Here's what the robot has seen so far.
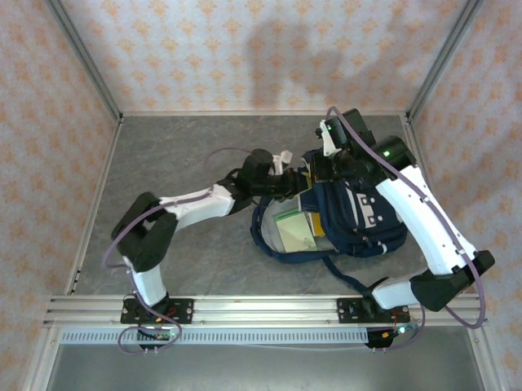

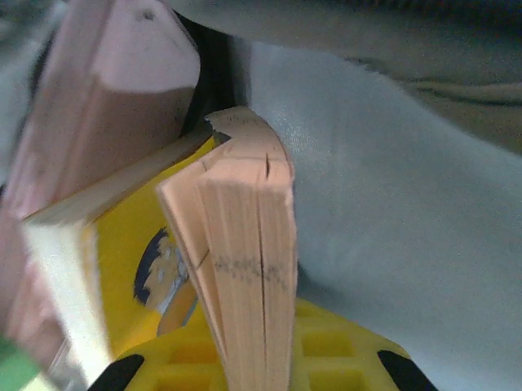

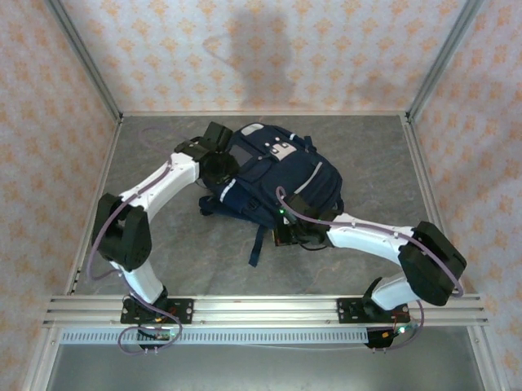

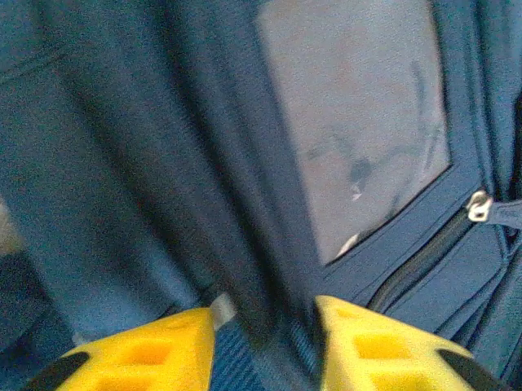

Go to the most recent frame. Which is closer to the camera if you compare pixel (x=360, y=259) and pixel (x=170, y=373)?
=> Of pixel (x=360, y=259) and pixel (x=170, y=373), the camera is closer to pixel (x=170, y=373).
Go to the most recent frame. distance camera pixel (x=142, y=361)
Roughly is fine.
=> Pixel (x=142, y=361) lies at roughly 7 centimetres from the camera.
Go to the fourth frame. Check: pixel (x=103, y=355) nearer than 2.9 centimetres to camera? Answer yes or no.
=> no
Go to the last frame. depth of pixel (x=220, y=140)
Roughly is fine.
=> Pixel (x=220, y=140) is at a depth of 11 centimetres.
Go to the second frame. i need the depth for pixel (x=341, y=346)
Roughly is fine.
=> The scene depth at pixel (x=341, y=346) is 7 centimetres.
